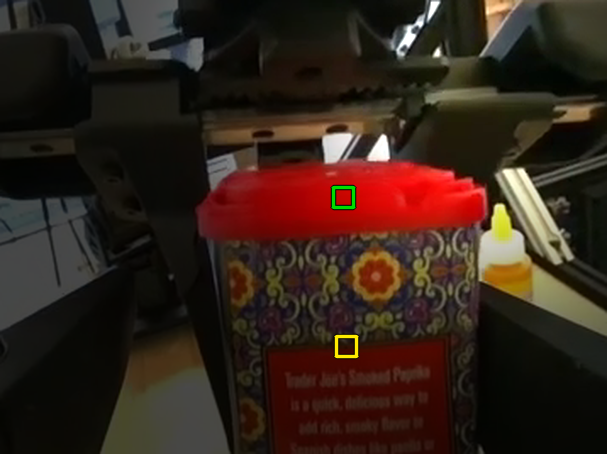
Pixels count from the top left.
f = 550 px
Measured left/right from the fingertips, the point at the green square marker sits 0.7cm to the right.
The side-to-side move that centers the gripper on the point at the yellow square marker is 0.8cm to the right.
